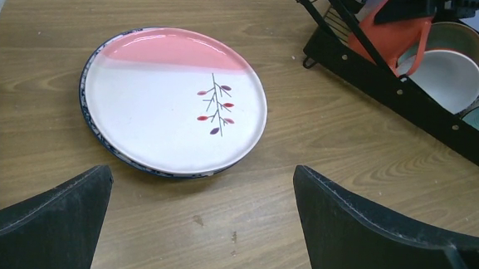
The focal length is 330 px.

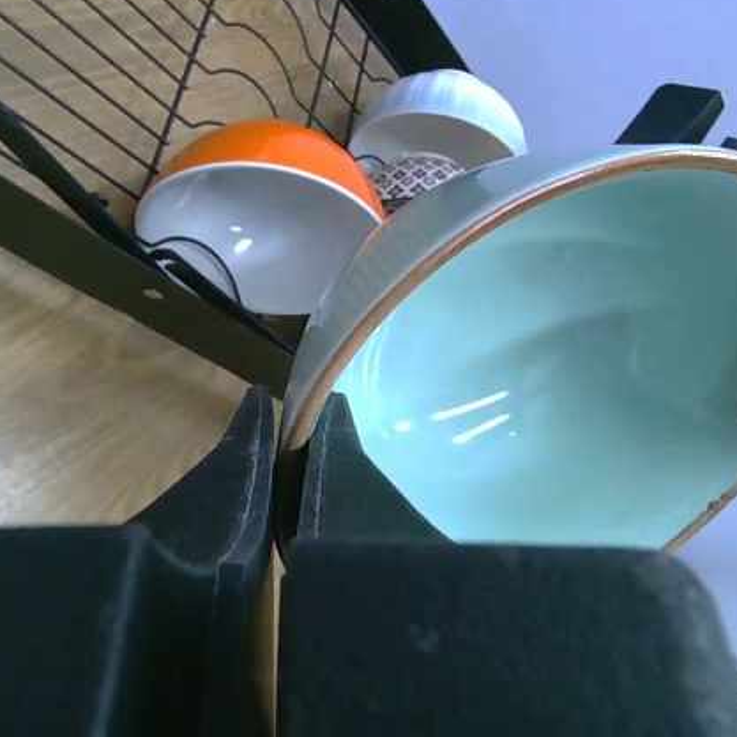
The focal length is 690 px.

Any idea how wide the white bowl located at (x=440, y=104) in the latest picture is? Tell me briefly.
Close to 5.2 cm.

